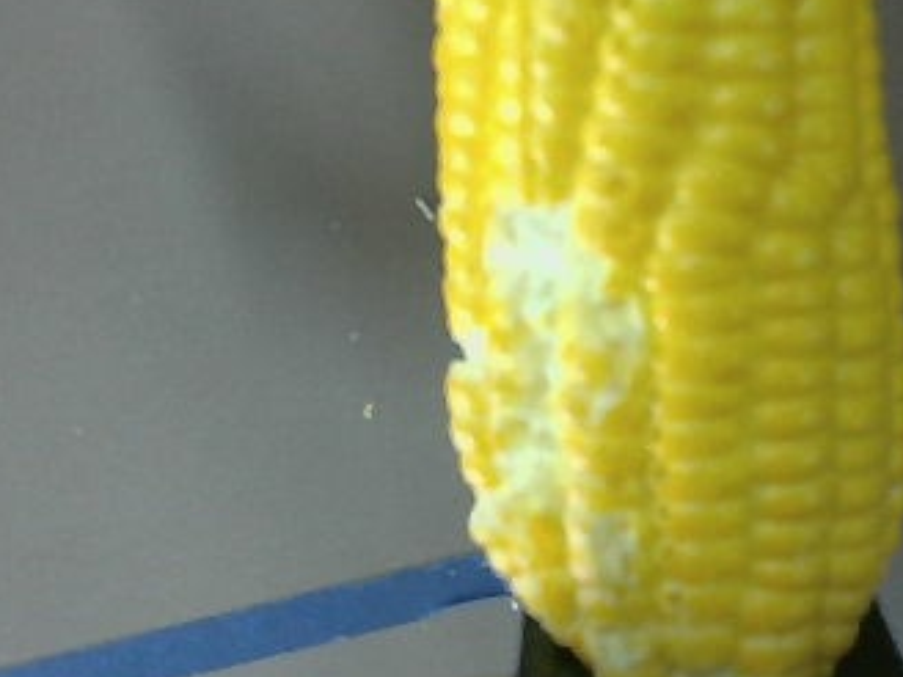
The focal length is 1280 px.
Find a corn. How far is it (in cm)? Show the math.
Pixel: (684, 372)
Edge pixels: (442, 167), (885, 151)
Size in pixels = √((885 - 442)² + (167 - 151)²) = 443 px
True size ≈ 4.3 cm
Distance from the camera = focal length · true size / size in pixels = 1280 · 4.3 / 443 = 12.4 cm
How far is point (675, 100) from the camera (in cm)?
11.3
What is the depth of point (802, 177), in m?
0.12
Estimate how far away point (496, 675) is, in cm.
22.2
